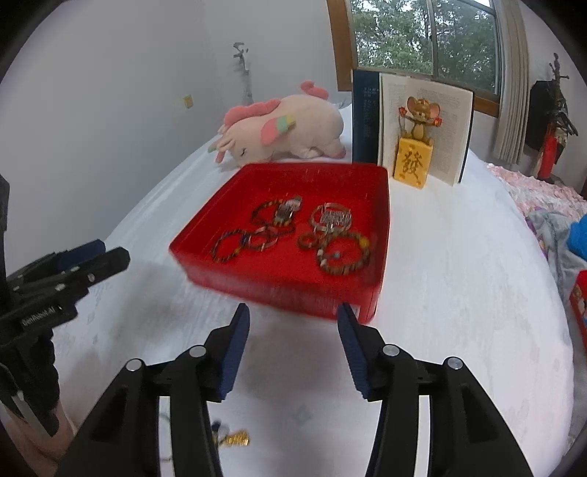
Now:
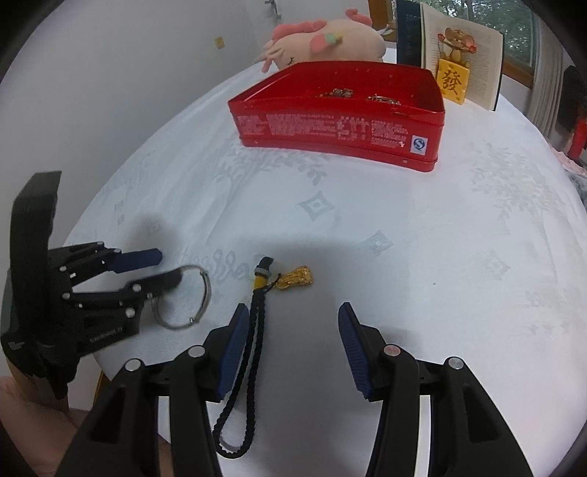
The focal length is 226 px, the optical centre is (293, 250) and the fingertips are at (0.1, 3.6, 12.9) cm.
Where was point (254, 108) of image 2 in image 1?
[192, 262]
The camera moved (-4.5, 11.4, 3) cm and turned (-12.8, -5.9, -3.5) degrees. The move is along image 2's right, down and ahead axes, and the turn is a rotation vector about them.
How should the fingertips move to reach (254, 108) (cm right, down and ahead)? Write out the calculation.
In image 1: (192, 262)
Lens distortion: too large to triangulate
Depth by eye ≈ 21.8 cm
Right of the camera ≈ -4.4 cm
Down from the camera ≈ -16.1 cm
From the fingertips = (right, down, depth) - fingertips = (-4.4, -16.1, 21.8) - (0.1, 3.6, 12.9) = (-4.5, -19.7, 8.9) cm
Is that point where the fingertips would close? no
